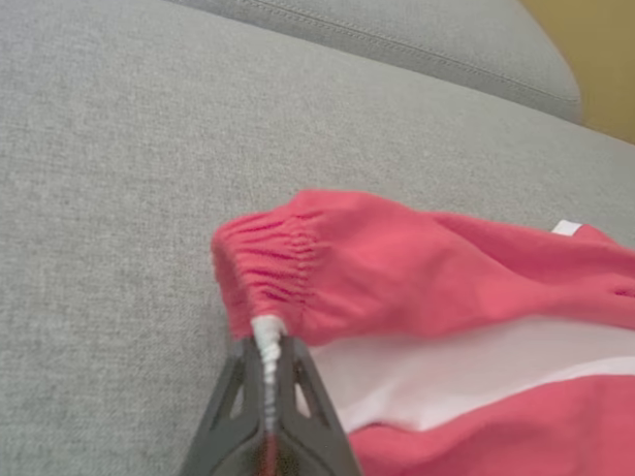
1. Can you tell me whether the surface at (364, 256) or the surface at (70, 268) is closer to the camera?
surface at (364, 256)
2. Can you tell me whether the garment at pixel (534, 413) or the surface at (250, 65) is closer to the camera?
garment at pixel (534, 413)
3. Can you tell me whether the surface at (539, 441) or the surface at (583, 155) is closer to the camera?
surface at (539, 441)
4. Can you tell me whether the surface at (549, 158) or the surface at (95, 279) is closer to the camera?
surface at (95, 279)
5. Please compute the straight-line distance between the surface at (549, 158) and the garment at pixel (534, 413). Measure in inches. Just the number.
10.8
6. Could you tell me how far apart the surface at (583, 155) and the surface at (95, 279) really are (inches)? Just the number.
14.7
